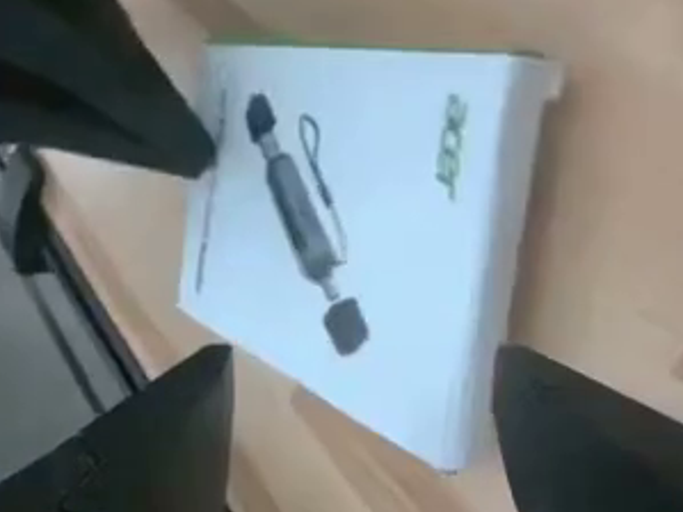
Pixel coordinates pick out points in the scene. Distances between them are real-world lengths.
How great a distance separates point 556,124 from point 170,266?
15.9 centimetres

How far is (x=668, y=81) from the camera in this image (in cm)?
14.0

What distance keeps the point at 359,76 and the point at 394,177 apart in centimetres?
2.6

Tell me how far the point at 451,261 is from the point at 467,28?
5.4 centimetres

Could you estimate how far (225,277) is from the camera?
0.720 feet

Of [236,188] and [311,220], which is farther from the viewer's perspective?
[236,188]

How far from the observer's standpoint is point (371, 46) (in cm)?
19.1

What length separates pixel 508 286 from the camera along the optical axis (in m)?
0.16

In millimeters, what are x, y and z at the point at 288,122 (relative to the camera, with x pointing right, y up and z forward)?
(-14, 35, 193)

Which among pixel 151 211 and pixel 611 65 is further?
pixel 151 211

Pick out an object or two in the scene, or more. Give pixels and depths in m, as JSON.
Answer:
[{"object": "box", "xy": [359, 241], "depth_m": 0.177}]

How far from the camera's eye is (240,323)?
0.21 m

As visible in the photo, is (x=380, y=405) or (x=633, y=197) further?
(x=380, y=405)

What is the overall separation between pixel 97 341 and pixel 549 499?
0.27 m

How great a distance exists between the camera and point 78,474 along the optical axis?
65mm

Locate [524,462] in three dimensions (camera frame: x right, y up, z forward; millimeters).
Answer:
(23, -26, 96)

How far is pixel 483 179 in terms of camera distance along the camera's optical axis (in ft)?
0.50

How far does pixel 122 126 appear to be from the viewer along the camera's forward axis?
218mm
